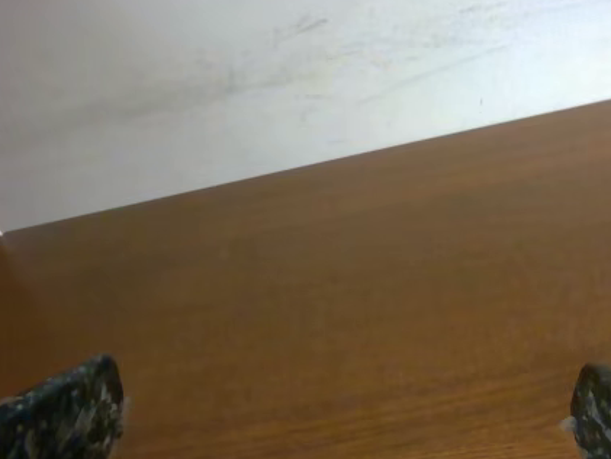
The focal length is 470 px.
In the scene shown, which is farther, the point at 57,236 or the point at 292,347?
the point at 57,236

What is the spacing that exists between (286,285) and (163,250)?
7.41 inches

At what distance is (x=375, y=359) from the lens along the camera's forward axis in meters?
0.319

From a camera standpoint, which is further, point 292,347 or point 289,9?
point 289,9

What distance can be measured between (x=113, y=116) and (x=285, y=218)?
0.271 metres

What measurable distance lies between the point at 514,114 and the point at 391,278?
0.327 m

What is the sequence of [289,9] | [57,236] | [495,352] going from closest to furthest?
[495,352], [289,9], [57,236]

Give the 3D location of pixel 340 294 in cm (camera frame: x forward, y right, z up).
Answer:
(38.8, 2.9, -5.3)

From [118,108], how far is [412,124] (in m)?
0.371

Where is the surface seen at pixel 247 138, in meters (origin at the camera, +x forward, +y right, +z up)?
(0.619, -0.074, 0.118)

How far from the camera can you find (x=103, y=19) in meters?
0.556

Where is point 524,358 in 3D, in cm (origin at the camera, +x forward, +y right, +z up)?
(28.3, 13.7, -8.1)

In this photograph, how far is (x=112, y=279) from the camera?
51.7 centimetres

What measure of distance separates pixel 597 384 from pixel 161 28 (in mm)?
581

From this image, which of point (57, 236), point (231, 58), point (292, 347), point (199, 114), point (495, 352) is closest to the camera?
point (495, 352)

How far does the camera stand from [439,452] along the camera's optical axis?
9.90 inches

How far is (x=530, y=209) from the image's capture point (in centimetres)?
40.7

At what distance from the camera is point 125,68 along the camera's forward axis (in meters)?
0.585

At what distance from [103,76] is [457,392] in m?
0.539

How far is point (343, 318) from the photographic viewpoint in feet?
1.188

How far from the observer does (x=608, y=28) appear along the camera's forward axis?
505 mm

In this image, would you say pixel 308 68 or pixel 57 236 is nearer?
pixel 308 68

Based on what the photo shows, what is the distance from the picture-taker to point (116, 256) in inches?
22.09
